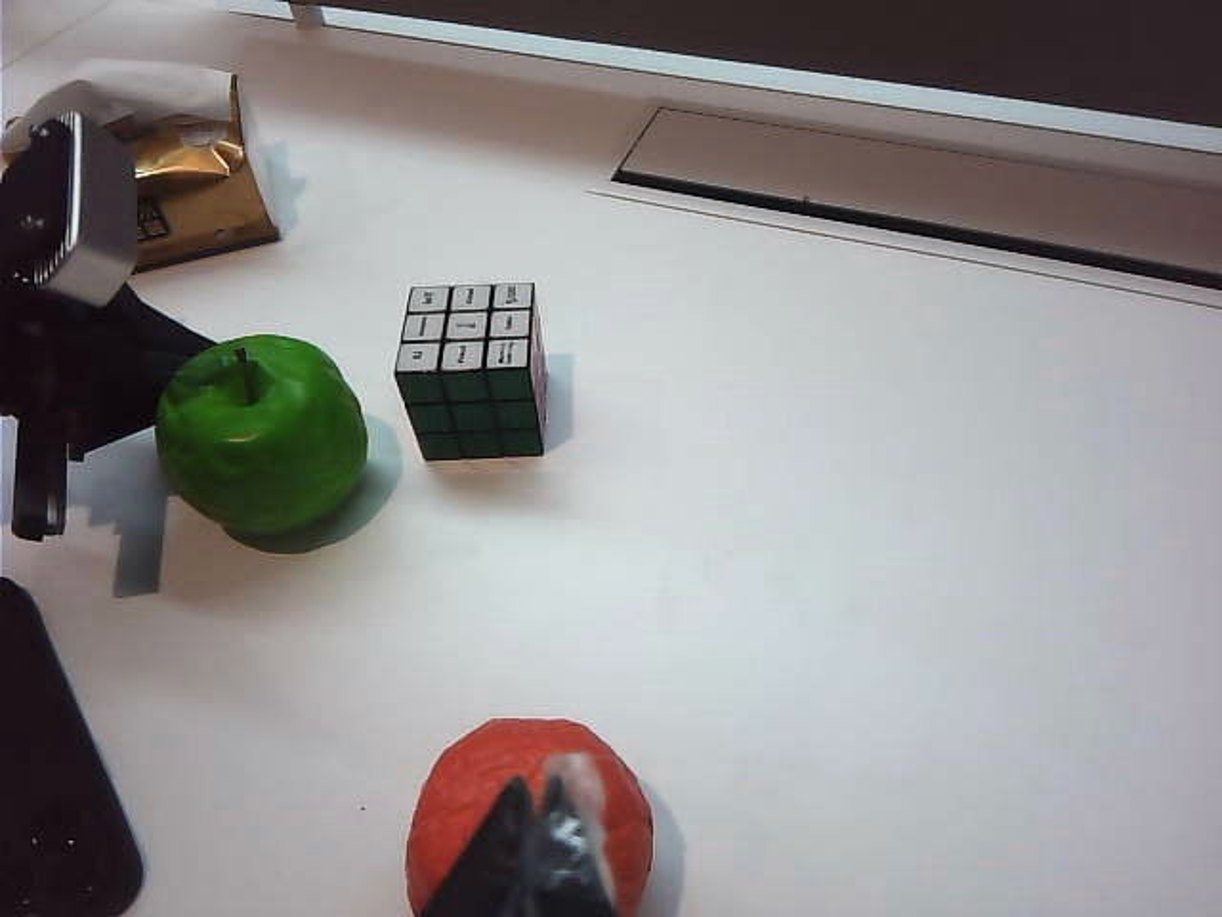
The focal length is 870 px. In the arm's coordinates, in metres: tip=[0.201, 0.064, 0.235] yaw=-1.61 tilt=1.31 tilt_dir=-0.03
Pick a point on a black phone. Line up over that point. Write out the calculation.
Black phone: at (69, 858)
Going straight down, the gripper lands: below the picture
Gap right in the picture: about -0.187 m
Gap up in the picture: about 0.059 m
Picture right, in the arm's axes = (cos(yaw), sin(yaw)) = (cos(-1.61), sin(-1.61)) = (-0.039, -0.999)
Picture up, in the arm's axes = (-sin(yaw), cos(yaw)) = (0.999, -0.039)
Move = gap right * picture right + gap up * picture up = -0.187 * (-0.039, -0.999) + 0.059 * (0.999, -0.039) = (0.066, 0.185) m
New position = tip + move = (0.201, 0.064) + (0.066, 0.185) = (0.267, 0.249) m
Length of the move = sqrt(0.066^2 + 0.185^2) = 0.196 m
Already lined up (within 0.02 m)? 0.196 >= 0.02, so no
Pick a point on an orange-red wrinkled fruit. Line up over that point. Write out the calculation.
Orange-red wrinkled fruit: at (506, 749)
Going straight down, the gripper lands: below the picture
Gap right in the picture: about -0.033 m
Gap up in the picture: about 0.071 m
Picture right, in the arm's axes = (cos(yaw), sin(yaw)) = (cos(-1.61), sin(-1.61)) = (-0.039, -0.999)
Picture up, in the arm's axes = (-sin(yaw), cos(yaw)) = (0.999, -0.039)
Move = gap right * picture right + gap up * picture up = -0.033 * (-0.039, -0.999) + 0.071 * (0.999, -0.039) = (0.072, 0.030) m
New position = tip + move = (0.201, 0.064) + (0.072, 0.030) = (0.273, 0.094) m
Length of the move = sqrt(0.072^2 + 0.030^2) = 0.078 m
Already lined up (within 0.02 m)? 0.078 >= 0.02, so no
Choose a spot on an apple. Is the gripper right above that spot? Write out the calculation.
Apple: at (260, 425)
Going straight down, the gripper lands: below the picture
Gap right in the picture: about -0.139 m
Gap up in the picture: about 0.194 m
Picture right, in the arm's axes = (cos(yaw), sin(yaw)) = (cos(-1.61), sin(-1.61)) = (-0.039, -0.999)
Picture up, in the arm's axes = (-sin(yaw), cos(yaw)) = (0.999, -0.039)
Move = gap right * picture right + gap up * picture up = -0.139 * (-0.039, -0.999) + 0.194 * (0.999, -0.039) = (0.199, 0.131) m
New position = tip + move = (0.201, 0.064) + (0.199, 0.131) = (0.400, 0.195) m
Length of the move = sqrt(0.199^2 + 0.131^2) = 0.238 m
Lined up (within 0.02 m)? 0.238 >= 0.02, so no
